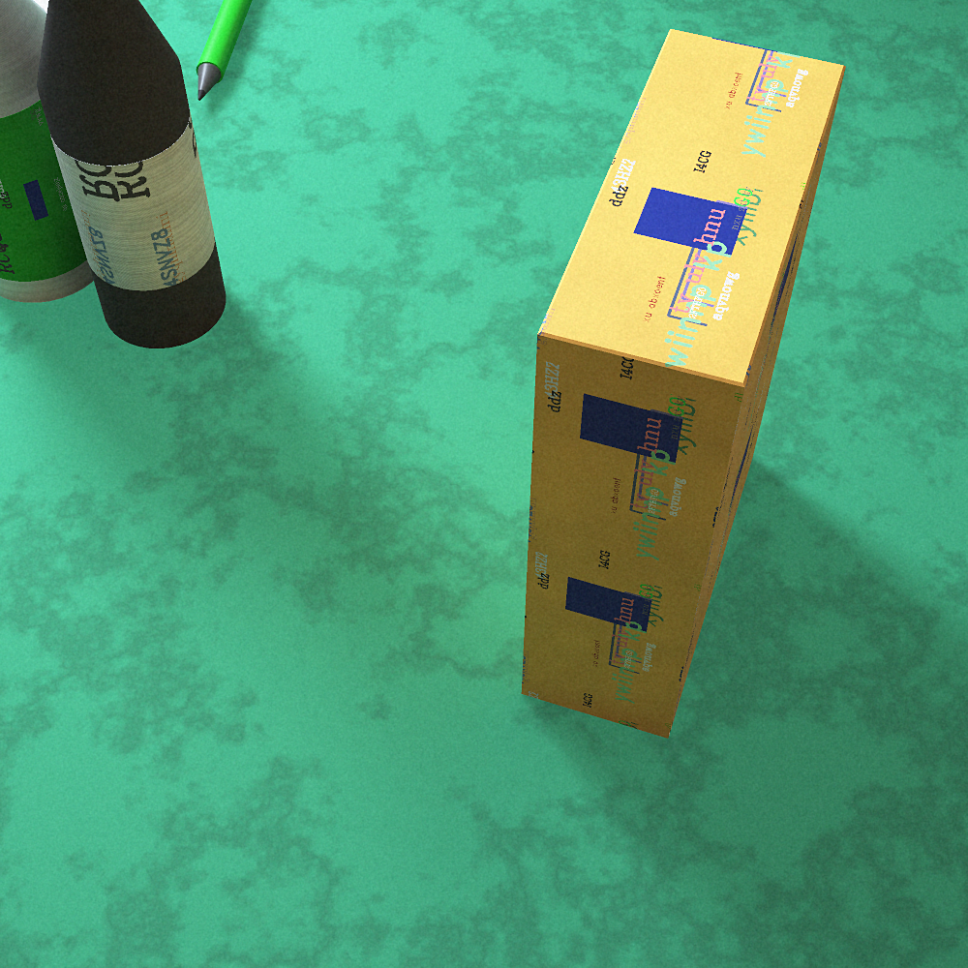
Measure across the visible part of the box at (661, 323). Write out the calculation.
Physical size ≈ 26.1 cm
Endpoints: (570, 708), (729, 42)
Apparent size = √((729 − 570)² + (708 − 42)²) = 685 px
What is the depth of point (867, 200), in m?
0.78
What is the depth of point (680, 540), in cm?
49.2
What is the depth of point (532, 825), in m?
0.58
